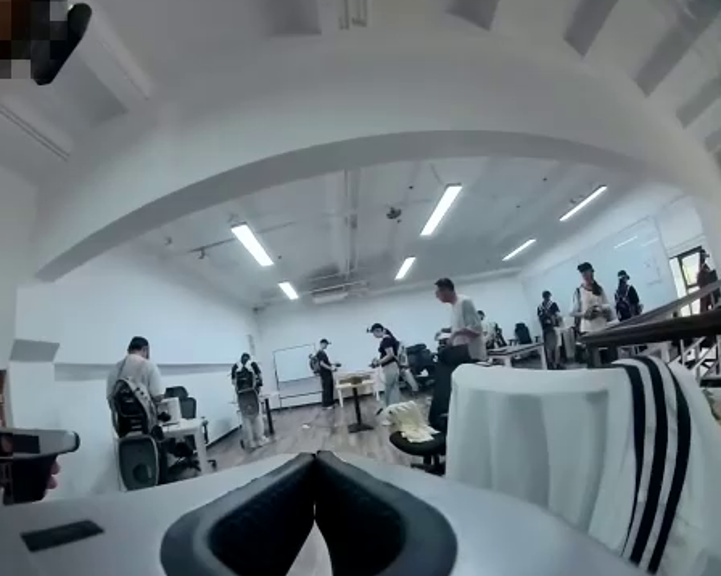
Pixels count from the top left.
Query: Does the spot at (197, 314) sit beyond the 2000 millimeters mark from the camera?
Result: yep
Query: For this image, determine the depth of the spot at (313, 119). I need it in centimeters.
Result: ~120.9 centimeters
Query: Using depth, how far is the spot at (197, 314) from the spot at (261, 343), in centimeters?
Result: ~203.8 centimeters
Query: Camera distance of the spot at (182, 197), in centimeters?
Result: ~111.9 centimeters
